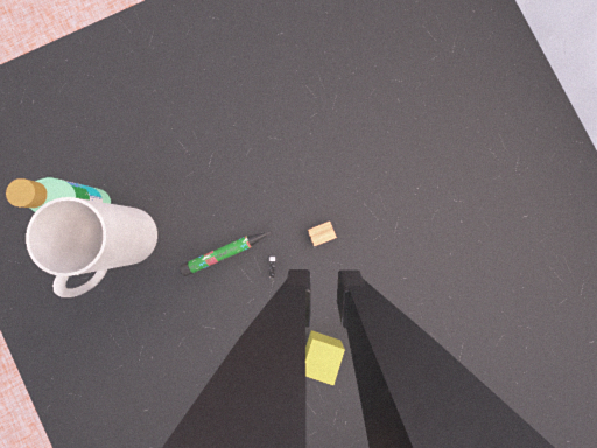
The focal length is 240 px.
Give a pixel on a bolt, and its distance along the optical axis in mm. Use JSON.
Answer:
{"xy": [272, 265], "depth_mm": 342}

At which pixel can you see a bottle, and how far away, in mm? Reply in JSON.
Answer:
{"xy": [50, 191], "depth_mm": 271}

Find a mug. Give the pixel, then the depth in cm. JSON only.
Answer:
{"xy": [79, 239], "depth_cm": 31.2}

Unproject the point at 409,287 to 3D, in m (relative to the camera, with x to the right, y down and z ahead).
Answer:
(0.164, 0.093, 0.353)

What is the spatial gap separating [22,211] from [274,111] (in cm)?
39.4

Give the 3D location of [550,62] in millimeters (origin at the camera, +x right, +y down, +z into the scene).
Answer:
(389, -249, 370)

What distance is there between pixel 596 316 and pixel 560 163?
23.3 cm

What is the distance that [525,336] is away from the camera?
35.3 centimetres

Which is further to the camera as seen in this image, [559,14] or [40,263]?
[559,14]

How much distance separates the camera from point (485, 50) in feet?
1.217

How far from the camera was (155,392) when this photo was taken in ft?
1.116

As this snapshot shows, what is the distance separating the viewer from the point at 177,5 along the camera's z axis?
1.198 ft

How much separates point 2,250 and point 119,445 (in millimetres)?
323

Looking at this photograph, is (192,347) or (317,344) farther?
(192,347)

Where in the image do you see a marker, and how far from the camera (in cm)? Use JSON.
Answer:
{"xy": [220, 253], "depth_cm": 33.3}

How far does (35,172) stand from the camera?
350 millimetres

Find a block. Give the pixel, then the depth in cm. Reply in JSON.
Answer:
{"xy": [322, 233], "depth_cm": 33.5}

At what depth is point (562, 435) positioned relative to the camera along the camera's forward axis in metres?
0.348

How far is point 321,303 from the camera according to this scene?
13.77 inches

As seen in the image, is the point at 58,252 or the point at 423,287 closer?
the point at 58,252

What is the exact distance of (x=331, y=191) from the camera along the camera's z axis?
14.06 inches

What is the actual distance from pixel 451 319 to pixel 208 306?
35.6cm
